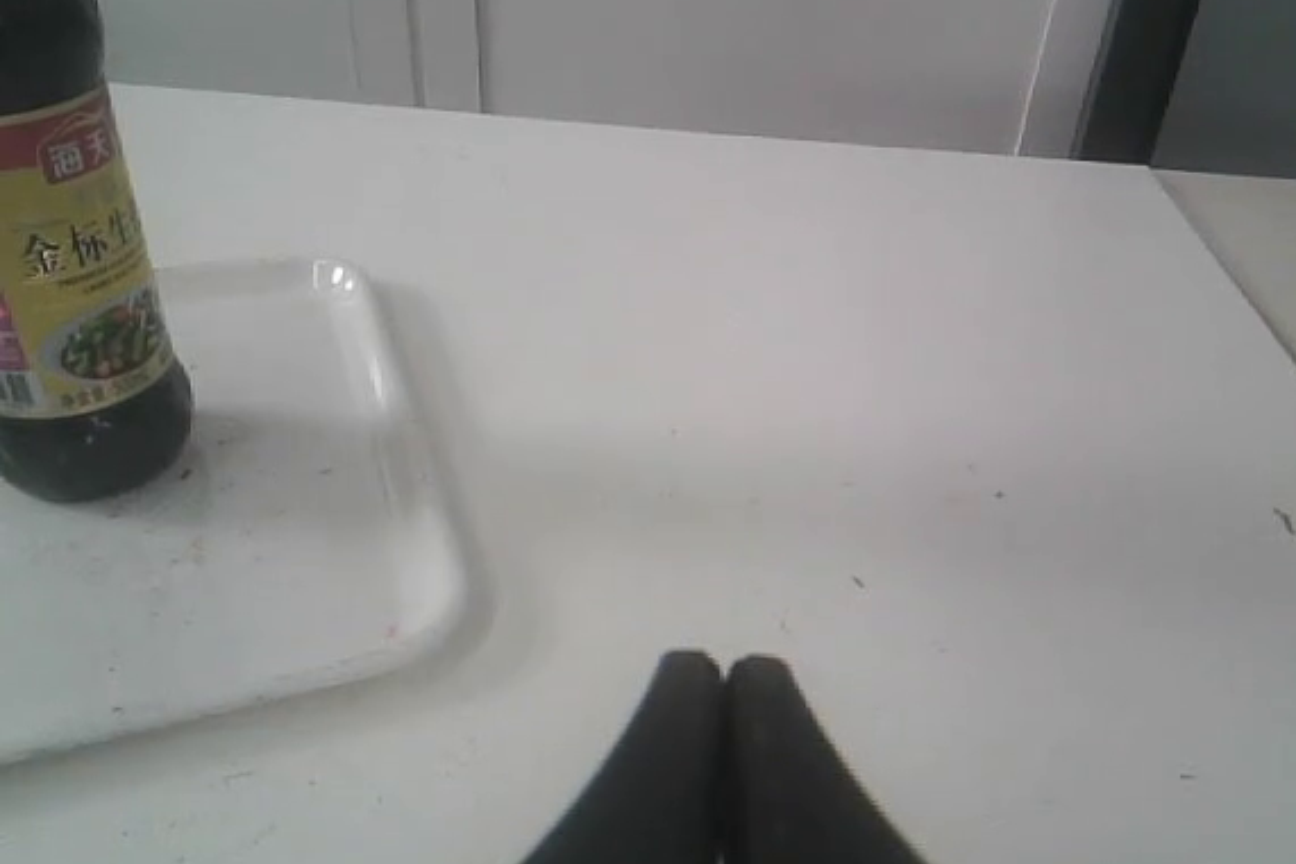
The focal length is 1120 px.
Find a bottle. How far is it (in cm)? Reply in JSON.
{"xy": [94, 377], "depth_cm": 34.9}
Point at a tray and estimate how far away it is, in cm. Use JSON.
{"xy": [289, 563], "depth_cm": 36.1}
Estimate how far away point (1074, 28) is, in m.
1.071
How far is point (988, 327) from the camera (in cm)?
52.1
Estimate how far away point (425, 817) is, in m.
0.290
